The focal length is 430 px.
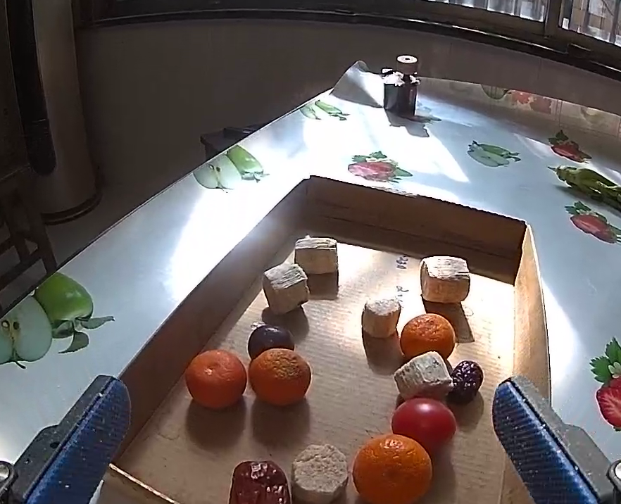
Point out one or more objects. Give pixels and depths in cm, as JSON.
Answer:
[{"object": "shallow cardboard tray", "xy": [533, 313], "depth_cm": 25.6}, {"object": "red tomato", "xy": [424, 424], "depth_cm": 19.2}, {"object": "plum", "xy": [270, 339], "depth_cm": 24.4}]

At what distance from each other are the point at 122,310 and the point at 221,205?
152 millimetres

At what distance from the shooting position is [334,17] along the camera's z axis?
127.8 centimetres

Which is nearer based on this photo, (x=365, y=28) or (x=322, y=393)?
(x=322, y=393)

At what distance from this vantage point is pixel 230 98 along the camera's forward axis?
5.158 feet

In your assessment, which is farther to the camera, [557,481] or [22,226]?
[22,226]

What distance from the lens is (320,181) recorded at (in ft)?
1.259

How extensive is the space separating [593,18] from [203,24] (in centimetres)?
140.6

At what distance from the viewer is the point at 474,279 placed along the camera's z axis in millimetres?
325

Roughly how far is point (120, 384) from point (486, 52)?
1380 millimetres

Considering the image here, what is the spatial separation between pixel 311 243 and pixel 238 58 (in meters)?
1.387

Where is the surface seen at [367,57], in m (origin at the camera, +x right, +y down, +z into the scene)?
(0.186, -0.640, 1.315)

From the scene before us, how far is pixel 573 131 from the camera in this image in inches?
24.78

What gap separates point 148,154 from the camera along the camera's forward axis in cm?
186.3

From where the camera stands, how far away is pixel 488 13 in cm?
120.0

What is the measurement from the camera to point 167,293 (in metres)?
0.302

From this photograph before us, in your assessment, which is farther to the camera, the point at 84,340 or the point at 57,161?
the point at 57,161

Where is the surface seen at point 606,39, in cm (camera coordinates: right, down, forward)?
(98.7, -71.1, 106.4)
